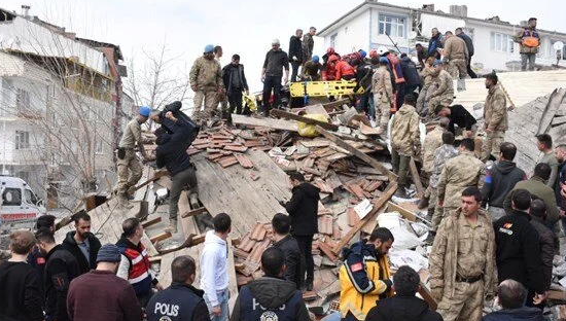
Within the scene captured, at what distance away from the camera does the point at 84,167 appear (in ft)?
68.1

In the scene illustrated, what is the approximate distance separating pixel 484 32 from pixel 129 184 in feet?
141

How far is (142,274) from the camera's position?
6.34 metres

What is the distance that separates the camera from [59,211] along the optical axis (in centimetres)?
2723

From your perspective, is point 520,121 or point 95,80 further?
point 95,80

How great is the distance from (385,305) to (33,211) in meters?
22.9

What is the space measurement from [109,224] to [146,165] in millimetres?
2237

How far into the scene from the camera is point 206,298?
247 inches

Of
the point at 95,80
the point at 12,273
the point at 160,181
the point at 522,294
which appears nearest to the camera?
the point at 522,294

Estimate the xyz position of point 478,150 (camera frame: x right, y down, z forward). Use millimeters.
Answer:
(4149, -208, 11359)

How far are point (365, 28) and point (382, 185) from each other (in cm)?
3417

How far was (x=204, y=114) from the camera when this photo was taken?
14.5 metres

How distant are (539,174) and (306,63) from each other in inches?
454

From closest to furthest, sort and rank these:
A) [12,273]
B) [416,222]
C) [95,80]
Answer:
[12,273], [416,222], [95,80]

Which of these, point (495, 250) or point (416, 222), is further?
point (416, 222)

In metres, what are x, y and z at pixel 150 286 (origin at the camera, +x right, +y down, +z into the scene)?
(-1.60, 1.53, 6.54)

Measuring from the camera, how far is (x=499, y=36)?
47568 mm

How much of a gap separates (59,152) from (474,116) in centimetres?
1625

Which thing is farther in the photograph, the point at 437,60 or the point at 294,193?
the point at 437,60

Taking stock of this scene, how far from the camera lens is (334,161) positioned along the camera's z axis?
12067 millimetres

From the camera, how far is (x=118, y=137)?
26562mm

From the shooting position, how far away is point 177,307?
14.6 feet

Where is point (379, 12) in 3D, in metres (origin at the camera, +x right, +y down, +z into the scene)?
(7.76, -11.90, 43.44)
